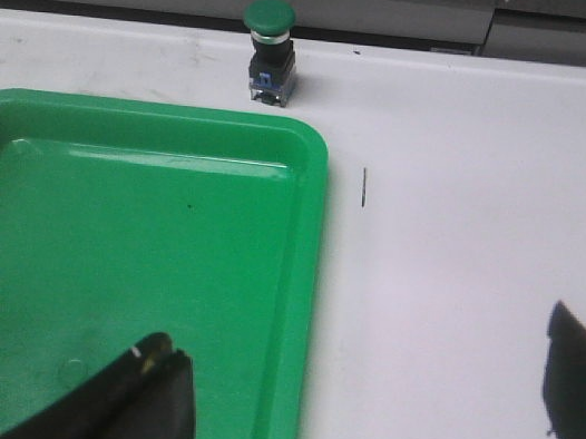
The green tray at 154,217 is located 11.8 in from the end effector's fingertips.
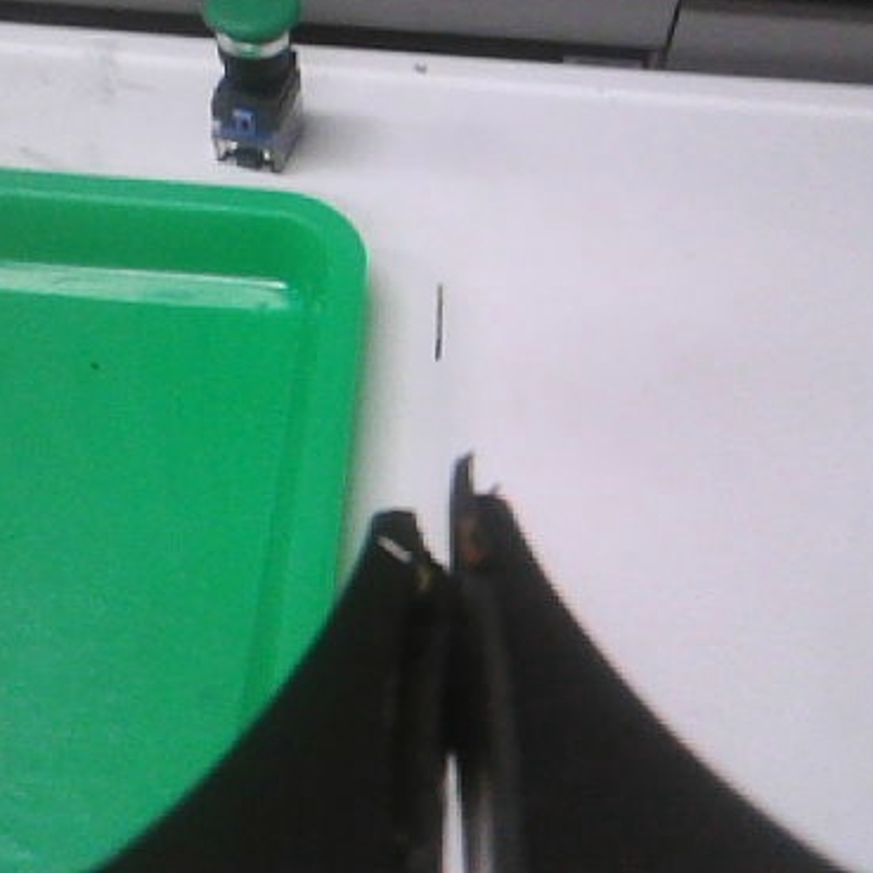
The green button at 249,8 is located 14.5 in from the end effector's fingertips.
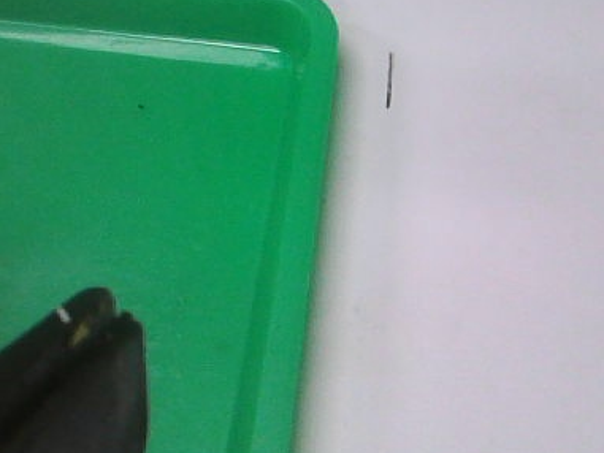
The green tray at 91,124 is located 11.8 in from the end effector's fingertips.
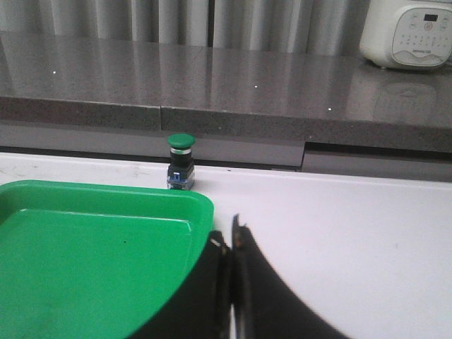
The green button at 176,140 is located 14.0 in from the end effector's fingertips.
